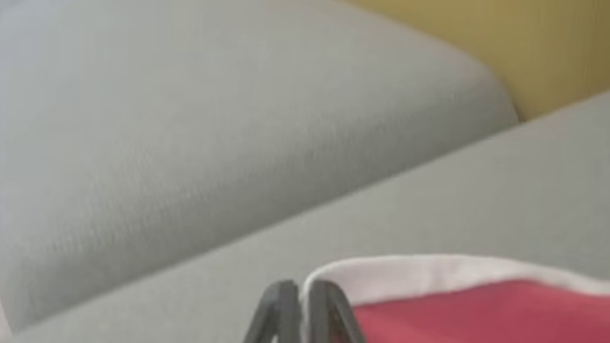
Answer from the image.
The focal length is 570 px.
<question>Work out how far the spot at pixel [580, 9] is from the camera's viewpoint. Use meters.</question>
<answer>0.589 m.</answer>
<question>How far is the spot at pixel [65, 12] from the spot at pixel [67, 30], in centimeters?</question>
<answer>The distance is about 14.7 cm.</answer>
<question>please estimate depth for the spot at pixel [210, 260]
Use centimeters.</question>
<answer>Close to 36.9 cm.</answer>
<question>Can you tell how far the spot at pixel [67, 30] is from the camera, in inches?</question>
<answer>I'd say 37.5 in.</answer>
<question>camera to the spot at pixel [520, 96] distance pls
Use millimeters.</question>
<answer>The spot at pixel [520, 96] sits about 681 mm away.</answer>
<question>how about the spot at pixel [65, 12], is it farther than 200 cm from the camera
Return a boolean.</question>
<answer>false</answer>
